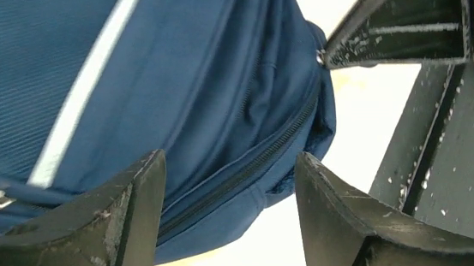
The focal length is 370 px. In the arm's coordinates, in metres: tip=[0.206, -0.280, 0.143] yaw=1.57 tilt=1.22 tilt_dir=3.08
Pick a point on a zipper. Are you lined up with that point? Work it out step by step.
Zipper: pixel (260, 162)
Where the gripper would land if lowered straight down: (209, 188)
Error right in the picture ~ 0.029 m
Error up in the picture ~ 0.015 m
Picture right, in the arm's axes = (cos(yaw), sin(yaw)) = (cos(1.57), sin(1.57)) = (0.001, 1.000)
Picture up, in the arm's axes = (-sin(yaw), cos(yaw)) = (-1.000, 0.001)
Move = error right * picture right + error up * picture up = 0.029 * (0.001, 1.000) + 0.015 * (-1.000, 0.001) = (-0.015, 0.029) m
Goal = tip + move = (0.206, -0.280) + (-0.015, 0.029) = (0.191, -0.251) m
Distance to move = sqrt((-0.015)**2 + 0.029**2) = 0.033 m
Lined up (within 0.02 m)? 0.033 >= 0.02, so no
